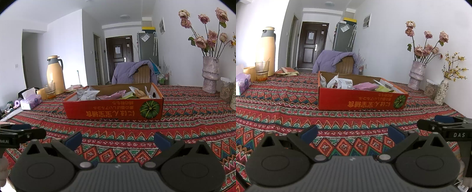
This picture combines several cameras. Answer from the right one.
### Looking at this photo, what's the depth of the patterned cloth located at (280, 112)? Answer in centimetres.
Roughly 24.9 cm.

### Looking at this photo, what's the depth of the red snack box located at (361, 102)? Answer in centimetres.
Roughly 33.6 cm.

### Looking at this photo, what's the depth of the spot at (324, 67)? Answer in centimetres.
Roughly 123.0 cm.

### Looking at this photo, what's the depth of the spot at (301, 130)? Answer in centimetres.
Roughly 21.8 cm.

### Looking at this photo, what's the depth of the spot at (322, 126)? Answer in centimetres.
Roughly 24.6 cm.

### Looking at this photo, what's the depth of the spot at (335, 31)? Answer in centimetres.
Roughly 272.5 cm.

